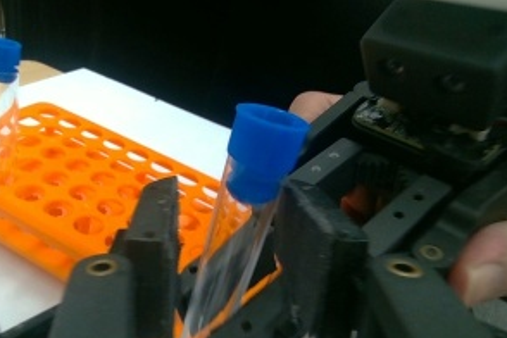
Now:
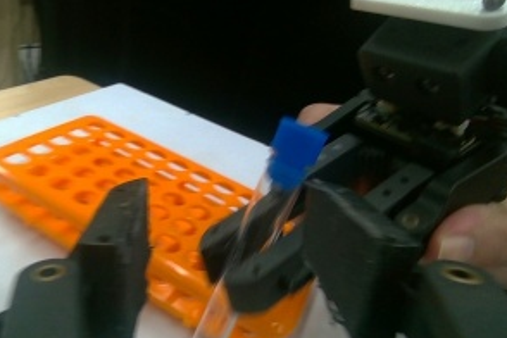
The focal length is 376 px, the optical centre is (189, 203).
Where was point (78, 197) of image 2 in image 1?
[24, 193]
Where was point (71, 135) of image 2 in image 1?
[19, 124]
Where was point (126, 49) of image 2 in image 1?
[96, 33]
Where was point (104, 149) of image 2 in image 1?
[55, 139]
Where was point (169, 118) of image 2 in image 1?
[135, 104]
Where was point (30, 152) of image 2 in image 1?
out of view
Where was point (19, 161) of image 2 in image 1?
out of view
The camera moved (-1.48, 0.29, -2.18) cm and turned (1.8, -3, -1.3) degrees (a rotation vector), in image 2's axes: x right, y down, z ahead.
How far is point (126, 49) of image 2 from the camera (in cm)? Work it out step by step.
In image 1: (96, 33)
Lens distortion: small
Corrected for the turn = (96, 33) rotated by (-1.8, 3, 1.3) degrees = (121, 47)
Shift in x = 121 - 126 = -5 px, too small to triangulate
Estimated depth ≈ 127.7 cm
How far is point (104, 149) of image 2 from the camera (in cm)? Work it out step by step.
In image 1: (55, 139)
Lens distortion: small
Corrected for the turn = (55, 139) rotated by (-1.8, 3, 1.3) degrees = (79, 149)
Shift in x = 79 - 104 = -25 px
Pixels from centre = 79 - 189 = -110 px
Depth = (focal length × move right - pixels from centre × move ahead) / shift = (376 × (-1.48) - (-110) × (-2.18)) / (-25) = (-556.48 - 239.8) / (-25) = -796.28 / (-25) = 31.9 cm
